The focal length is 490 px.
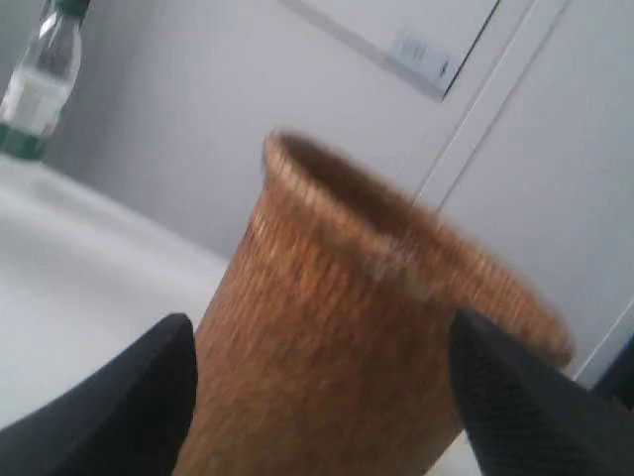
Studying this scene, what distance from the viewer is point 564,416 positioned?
2.88 inches

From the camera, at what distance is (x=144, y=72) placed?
0.938 m

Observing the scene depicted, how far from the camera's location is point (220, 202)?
101.5 cm

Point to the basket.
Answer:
[367,346]

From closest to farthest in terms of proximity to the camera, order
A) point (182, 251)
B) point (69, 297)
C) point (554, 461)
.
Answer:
point (554, 461), point (69, 297), point (182, 251)

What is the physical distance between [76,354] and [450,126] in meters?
0.816

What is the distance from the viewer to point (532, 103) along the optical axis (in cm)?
100.7

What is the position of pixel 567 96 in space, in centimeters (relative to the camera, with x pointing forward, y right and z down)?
(100.5, 51.4, -24.3)

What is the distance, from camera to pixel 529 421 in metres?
0.081

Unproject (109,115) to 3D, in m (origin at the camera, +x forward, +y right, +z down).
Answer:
(0.958, -0.401, -0.196)

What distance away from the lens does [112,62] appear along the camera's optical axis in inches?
36.59

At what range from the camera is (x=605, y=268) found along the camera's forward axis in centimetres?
111.5

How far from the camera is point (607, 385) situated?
118.3 centimetres

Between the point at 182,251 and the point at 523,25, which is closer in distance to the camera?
the point at 182,251

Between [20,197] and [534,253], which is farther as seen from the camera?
[534,253]

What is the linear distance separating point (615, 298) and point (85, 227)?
1.124 meters

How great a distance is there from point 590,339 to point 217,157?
0.963 metres

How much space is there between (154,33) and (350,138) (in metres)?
0.423

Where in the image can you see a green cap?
(72, 6)
